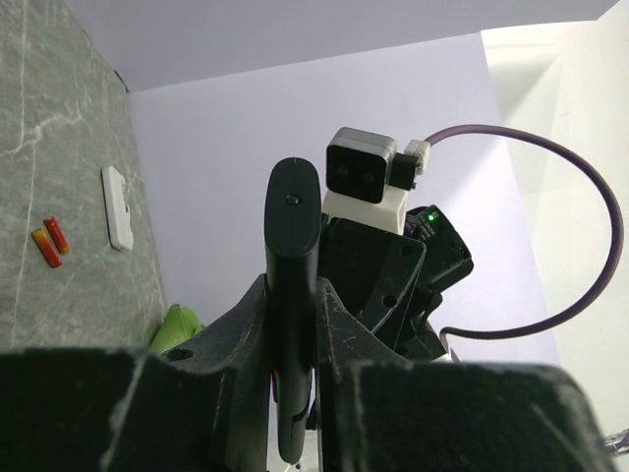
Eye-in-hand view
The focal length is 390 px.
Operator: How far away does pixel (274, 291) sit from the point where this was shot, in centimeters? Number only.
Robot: 10
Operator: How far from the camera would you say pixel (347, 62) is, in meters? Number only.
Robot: 0.94
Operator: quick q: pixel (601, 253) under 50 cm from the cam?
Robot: Nope.
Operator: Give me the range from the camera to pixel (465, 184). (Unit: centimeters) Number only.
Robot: 92
